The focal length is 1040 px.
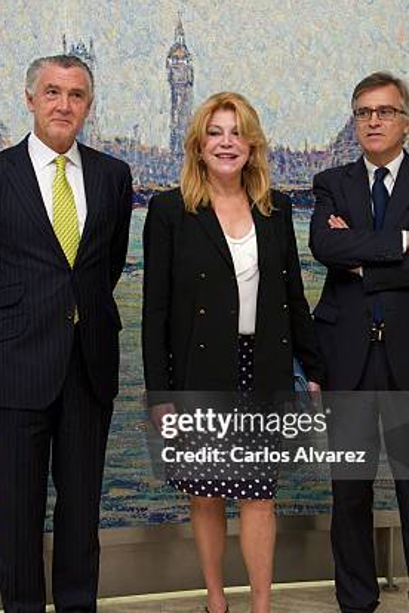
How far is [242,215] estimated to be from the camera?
3033 millimetres

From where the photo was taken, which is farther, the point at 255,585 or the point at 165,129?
the point at 165,129

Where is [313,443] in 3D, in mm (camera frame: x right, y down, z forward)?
(352, 442, 3361)

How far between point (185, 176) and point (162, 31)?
996 millimetres

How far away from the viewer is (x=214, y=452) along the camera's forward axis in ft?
10.1

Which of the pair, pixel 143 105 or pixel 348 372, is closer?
pixel 348 372

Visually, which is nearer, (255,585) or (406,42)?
(255,585)

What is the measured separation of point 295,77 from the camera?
389 centimetres

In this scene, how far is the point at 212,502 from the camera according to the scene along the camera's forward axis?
3.11 m

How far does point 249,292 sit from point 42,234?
61 centimetres

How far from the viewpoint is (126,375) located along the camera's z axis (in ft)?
12.6

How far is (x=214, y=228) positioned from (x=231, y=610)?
1474 mm

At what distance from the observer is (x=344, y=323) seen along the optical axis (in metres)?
3.23

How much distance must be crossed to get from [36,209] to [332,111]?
1.45 metres

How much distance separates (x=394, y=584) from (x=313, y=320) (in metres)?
1.18

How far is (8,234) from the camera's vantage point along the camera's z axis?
9.72 ft

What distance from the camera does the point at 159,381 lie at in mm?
3012

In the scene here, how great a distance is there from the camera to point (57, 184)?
3018 mm

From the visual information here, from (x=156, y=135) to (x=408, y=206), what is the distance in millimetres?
1082

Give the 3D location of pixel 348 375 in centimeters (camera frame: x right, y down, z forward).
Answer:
(45, 21, 322)

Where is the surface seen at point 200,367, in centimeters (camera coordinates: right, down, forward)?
(-1, 17, 296)
